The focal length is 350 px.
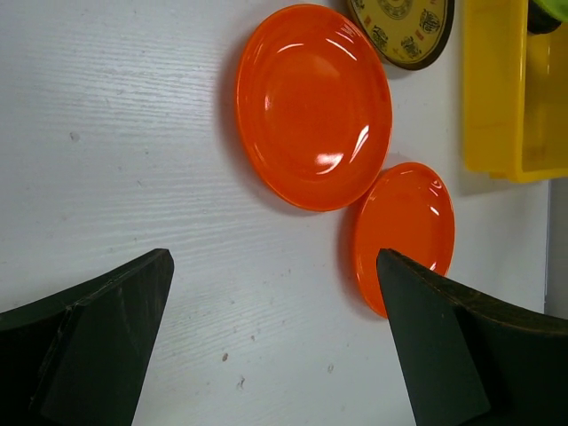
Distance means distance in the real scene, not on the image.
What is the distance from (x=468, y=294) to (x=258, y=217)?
17.7cm

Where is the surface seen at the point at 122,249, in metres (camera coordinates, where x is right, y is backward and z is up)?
(-0.098, -0.205, -0.019)

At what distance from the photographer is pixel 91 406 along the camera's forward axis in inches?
3.55

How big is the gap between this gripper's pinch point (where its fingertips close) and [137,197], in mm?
106

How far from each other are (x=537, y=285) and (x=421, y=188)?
36.4 centimetres

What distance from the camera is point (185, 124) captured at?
0.220 meters

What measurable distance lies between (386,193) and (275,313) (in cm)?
14.9

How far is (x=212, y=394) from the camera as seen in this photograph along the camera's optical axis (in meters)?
0.244

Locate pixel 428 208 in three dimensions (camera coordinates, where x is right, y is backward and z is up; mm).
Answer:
(147, -360, 10)

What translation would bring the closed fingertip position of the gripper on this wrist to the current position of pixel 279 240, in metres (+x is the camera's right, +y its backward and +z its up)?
(0.000, -0.116, -0.001)

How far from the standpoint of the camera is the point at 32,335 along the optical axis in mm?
69

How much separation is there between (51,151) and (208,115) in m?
0.092

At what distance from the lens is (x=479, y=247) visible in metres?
0.438

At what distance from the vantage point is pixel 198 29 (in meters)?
0.221

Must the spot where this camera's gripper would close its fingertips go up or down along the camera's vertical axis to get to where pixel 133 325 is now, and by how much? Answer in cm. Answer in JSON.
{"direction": "down", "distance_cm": 1.9}

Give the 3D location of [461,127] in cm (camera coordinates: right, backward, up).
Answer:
(20.2, -39.7, 10.4)

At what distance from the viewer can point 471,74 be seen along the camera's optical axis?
379 millimetres

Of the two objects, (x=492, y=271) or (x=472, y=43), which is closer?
(x=472, y=43)

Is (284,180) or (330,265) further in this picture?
(330,265)

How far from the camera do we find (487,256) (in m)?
0.452

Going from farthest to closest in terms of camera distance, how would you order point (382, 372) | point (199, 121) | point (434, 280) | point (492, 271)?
1. point (492, 271)
2. point (382, 372)
3. point (199, 121)
4. point (434, 280)

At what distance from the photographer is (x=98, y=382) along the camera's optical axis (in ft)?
0.306

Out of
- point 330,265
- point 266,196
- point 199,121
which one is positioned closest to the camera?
point 199,121

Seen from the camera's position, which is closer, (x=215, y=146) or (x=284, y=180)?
(x=215, y=146)

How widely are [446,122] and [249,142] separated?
0.253m

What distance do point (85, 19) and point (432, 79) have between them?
316 millimetres

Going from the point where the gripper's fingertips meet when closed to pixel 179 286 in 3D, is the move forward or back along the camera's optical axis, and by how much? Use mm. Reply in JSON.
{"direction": "forward", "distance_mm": 76}
